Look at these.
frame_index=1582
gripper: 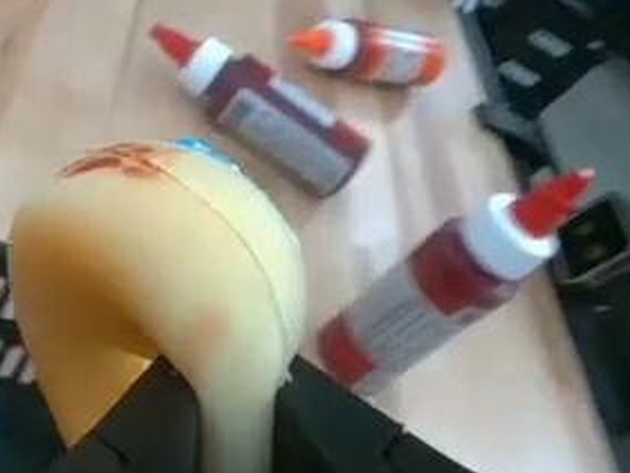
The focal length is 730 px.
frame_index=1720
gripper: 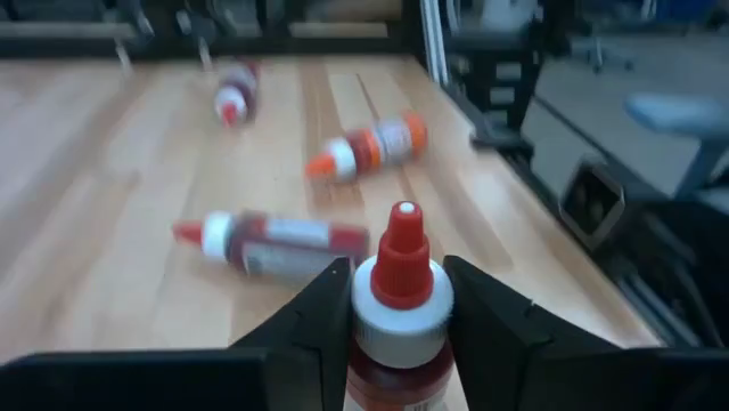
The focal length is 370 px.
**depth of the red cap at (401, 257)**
I'd say 8.4cm.

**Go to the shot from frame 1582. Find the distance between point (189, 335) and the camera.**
About 8.7cm.

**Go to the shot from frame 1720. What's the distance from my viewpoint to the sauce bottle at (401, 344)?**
Maybe 9.0cm.

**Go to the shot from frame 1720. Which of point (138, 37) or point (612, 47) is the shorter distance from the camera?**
It's point (138, 37).

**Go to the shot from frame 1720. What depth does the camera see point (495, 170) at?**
It's about 33.7cm away.

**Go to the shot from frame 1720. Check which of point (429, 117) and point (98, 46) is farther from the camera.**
Point (98, 46) is the farther one.

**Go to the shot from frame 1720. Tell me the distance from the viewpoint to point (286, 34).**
About 56.1cm.

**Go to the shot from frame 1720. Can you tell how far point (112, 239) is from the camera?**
It's roughly 24.6cm from the lens.

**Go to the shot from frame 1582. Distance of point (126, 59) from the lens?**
It's about 35.9cm away.

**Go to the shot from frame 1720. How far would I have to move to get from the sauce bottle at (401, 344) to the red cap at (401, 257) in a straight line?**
It's about 2.3cm.

